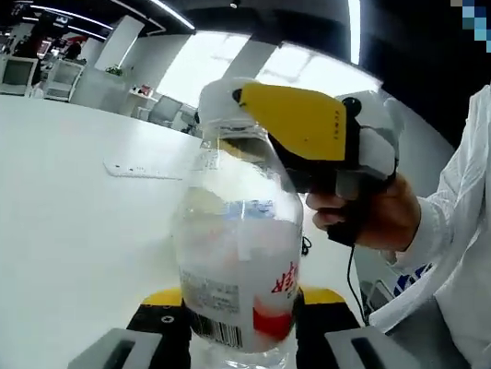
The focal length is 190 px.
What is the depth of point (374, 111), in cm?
12.7
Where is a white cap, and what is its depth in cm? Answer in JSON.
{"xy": [217, 104], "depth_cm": 6.7}
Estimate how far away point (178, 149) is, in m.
0.709
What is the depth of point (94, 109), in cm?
58.3
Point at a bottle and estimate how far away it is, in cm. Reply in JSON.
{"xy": [240, 210], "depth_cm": 6.8}
